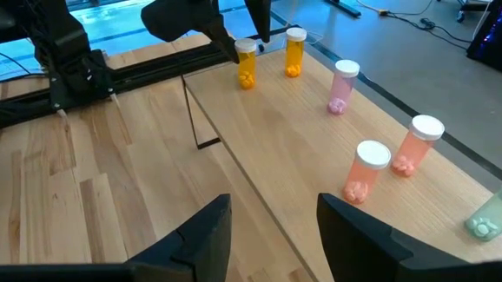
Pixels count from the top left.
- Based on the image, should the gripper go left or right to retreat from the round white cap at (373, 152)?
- left
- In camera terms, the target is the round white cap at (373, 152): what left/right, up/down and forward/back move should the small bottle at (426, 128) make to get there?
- 2.2 inches left, 0.8 inches down and 0.7 inches back
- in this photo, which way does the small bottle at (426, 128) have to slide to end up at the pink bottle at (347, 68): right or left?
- left
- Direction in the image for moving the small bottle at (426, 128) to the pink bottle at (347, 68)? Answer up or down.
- up
